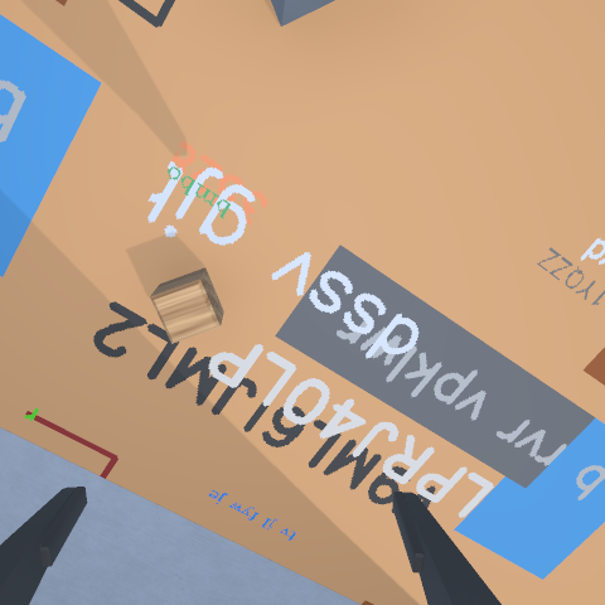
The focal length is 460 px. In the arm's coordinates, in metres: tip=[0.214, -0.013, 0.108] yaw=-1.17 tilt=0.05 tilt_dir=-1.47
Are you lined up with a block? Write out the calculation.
Block: at (188, 305)
Spot straight below the gripper: (249, 339)
Gap right in the image ~ -0.023 m
Gap up in the image ~ 0.024 m
Image right, in the arm's axes = (cos(yaw), sin(yaw)) = (cos(-1.17), sin(-1.17)) = (0.390, -0.921)
Image up, in the arm's axes = (-sin(yaw), cos(yaw)) = (0.921, 0.390)
Move = gap right * image right + gap up * image up = -0.023 * (0.390, -0.921) + 0.024 * (0.921, 0.390) = (0.013, 0.031) m
New position = tip + move = (0.214, -0.013) + (0.013, 0.031) = (0.227, 0.018) m
Length of the move = sqrt(0.013**2 + 0.031**2) = 0.034 m
Lined up (within 0.02 m)? 0.034 >= 0.02, so no
